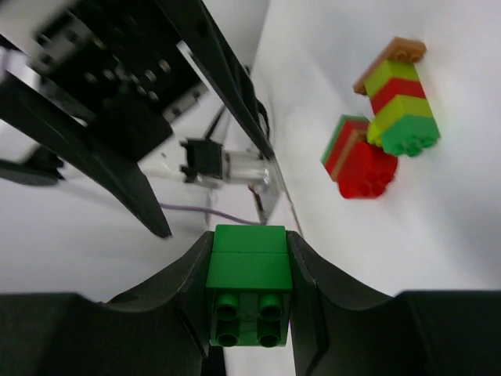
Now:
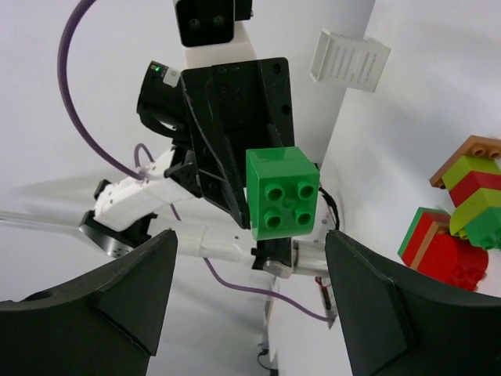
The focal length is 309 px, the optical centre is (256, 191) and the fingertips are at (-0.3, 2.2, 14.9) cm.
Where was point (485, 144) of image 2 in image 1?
[407, 47]
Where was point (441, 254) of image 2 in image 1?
[359, 162]
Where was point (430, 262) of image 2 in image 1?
[348, 168]
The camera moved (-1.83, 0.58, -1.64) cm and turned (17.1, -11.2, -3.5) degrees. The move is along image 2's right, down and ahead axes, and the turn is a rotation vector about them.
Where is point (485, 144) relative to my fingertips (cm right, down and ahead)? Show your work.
Match in image 1: (407, 47)
Lens distortion: small
Corrected for the turn = (407, 47) rotated by (-17.1, 11.2, 3.5) degrees = (479, 149)
Parallax in x = 479 - 485 = -6 px, too small to triangulate
Estimated depth ≈ 26.6 cm
Right of the camera ≈ 20.0 cm
Down from the camera ≈ -4.1 cm
Offset = (right, down, depth) - fingertips = (20.0, -4.1, 26.6) - (-0.3, 2.2, 14.9) = (20.3, -6.3, 11.7) cm
Between the fingers? no
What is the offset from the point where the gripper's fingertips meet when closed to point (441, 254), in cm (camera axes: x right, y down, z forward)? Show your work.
Match in image 1: (359, 162)
Lens distortion: small, but the shift is too small to rely on once the turn is undone
Estimated depth ≈ 28.6 cm
Right of the camera ≈ 17.4 cm
Down from the camera ≈ 5.9 cm
Offset = (right, down, depth) - fingertips = (17.4, 5.9, 28.6) - (-0.3, 2.2, 14.9) = (17.7, 3.7, 13.7) cm
Between the fingers? no
